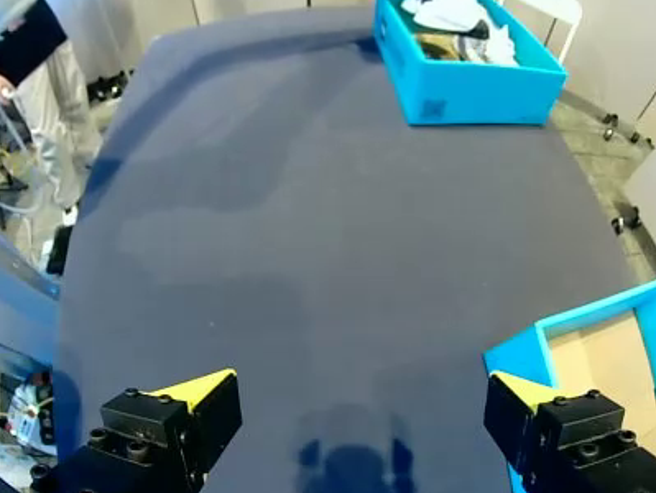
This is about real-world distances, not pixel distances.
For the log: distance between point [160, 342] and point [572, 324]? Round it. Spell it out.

twenty-one inches

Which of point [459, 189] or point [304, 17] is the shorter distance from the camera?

point [459, 189]

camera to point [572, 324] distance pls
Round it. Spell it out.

thirteen inches

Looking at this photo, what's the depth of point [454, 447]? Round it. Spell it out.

fourteen inches

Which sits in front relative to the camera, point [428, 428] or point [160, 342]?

point [428, 428]

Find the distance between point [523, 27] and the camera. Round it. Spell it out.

twenty-two inches

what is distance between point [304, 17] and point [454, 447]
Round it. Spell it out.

forty-one inches

